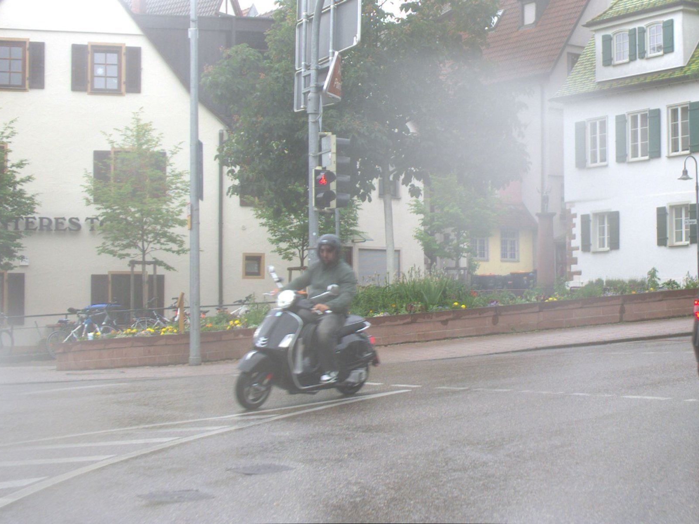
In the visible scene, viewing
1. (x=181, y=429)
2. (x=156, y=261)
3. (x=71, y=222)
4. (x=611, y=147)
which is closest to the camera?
(x=181, y=429)

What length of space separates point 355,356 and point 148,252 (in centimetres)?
2621

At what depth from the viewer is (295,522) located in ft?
25.5

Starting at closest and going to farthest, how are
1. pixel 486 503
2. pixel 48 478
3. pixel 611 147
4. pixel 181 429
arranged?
pixel 486 503, pixel 48 478, pixel 181 429, pixel 611 147

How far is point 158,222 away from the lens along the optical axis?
4022 centimetres

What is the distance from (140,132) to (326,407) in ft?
90.7

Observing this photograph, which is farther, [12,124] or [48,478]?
[12,124]

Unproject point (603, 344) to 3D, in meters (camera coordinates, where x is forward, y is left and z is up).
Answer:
(21.20, -3.61, -1.16)

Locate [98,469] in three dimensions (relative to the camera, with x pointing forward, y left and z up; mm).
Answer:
(10049, 1676, -1378)

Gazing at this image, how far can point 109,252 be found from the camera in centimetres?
4000

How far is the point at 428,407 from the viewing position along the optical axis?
13.3 m

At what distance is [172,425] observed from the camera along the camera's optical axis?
12.9m

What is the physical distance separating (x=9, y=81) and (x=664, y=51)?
74.3 feet

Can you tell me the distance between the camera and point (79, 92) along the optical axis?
4008 cm

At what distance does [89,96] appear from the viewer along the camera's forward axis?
40.1 metres

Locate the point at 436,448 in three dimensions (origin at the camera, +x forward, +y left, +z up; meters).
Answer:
(10.51, -0.61, -1.30)

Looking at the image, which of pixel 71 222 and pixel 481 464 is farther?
pixel 71 222

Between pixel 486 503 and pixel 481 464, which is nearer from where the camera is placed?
pixel 486 503

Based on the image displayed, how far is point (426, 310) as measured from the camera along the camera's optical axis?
25.2m

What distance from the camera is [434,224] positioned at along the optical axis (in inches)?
1965

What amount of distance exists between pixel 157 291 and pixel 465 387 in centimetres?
2314

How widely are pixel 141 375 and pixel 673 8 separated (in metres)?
34.5

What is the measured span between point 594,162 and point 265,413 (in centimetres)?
4097
